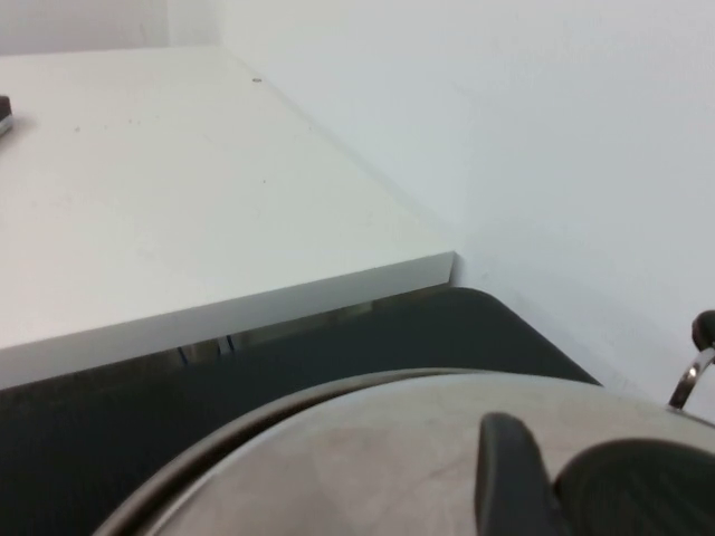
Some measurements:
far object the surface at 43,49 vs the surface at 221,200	the surface at 43,49
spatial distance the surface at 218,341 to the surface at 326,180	8.4 inches
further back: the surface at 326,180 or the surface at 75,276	the surface at 326,180
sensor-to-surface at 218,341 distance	19.5 inches
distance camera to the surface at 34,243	19.9 inches
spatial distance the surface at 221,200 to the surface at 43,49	24.2 inches
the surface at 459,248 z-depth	22.2 inches
